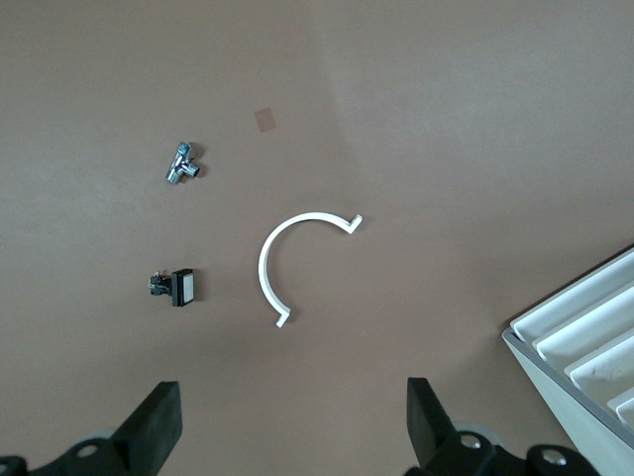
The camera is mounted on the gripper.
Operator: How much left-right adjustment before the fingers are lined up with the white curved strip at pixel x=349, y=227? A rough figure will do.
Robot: 5 centimetres to the right
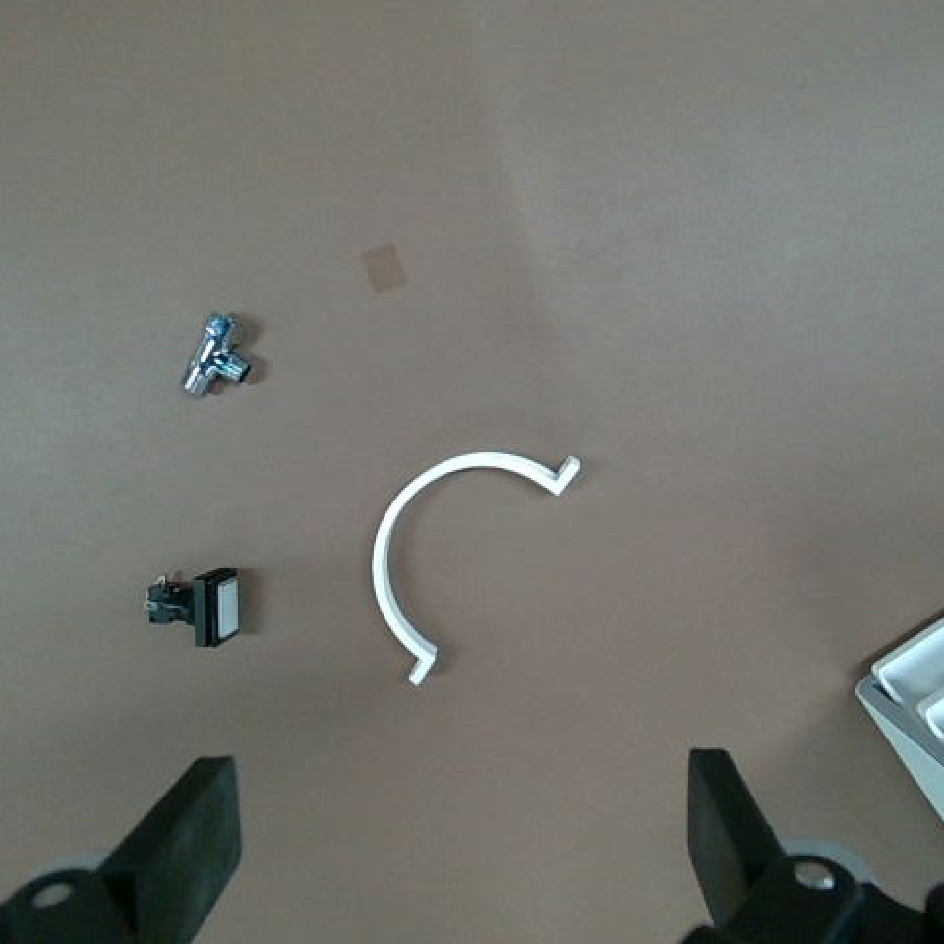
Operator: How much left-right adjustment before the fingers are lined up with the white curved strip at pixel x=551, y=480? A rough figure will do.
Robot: 3 centimetres to the right
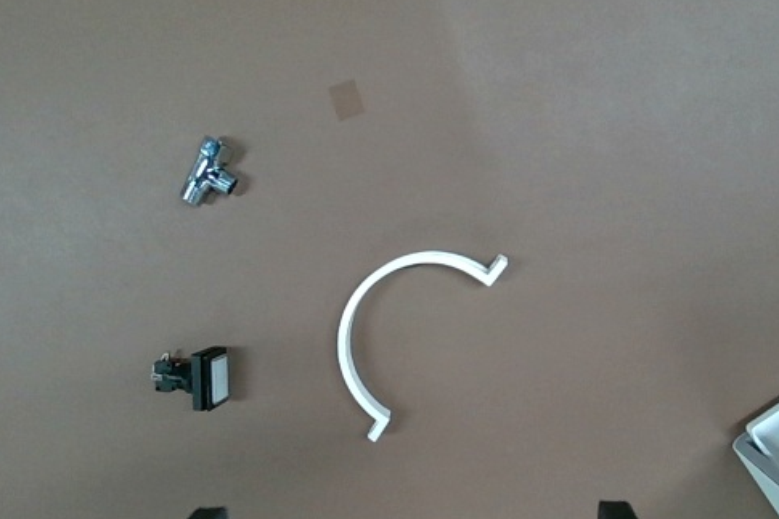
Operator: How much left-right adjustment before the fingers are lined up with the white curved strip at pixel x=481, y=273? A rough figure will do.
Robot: 3 centimetres to the right
